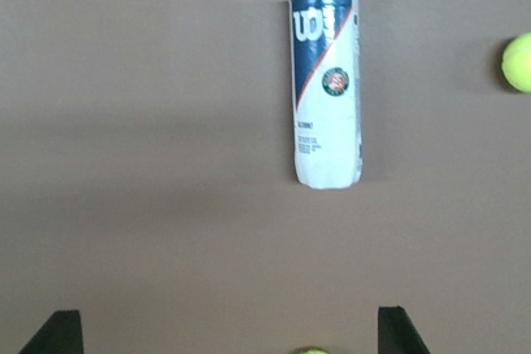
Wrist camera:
With respect to the gripper tips, the lateral displacement of the can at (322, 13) is 73mm right.
To aim directly at the can, the end effector must shift, in its own camera frame, up.
The gripper's remaining advance to be level with the can is 358mm.
